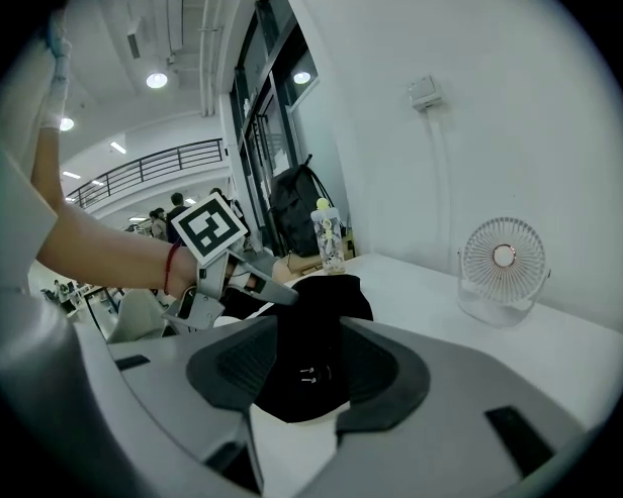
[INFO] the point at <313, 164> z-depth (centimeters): 132
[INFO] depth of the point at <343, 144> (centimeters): 53
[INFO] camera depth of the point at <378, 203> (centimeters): 53
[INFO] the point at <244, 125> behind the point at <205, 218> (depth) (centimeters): 215
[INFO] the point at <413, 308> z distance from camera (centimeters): 28
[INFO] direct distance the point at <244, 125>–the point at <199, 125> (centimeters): 245
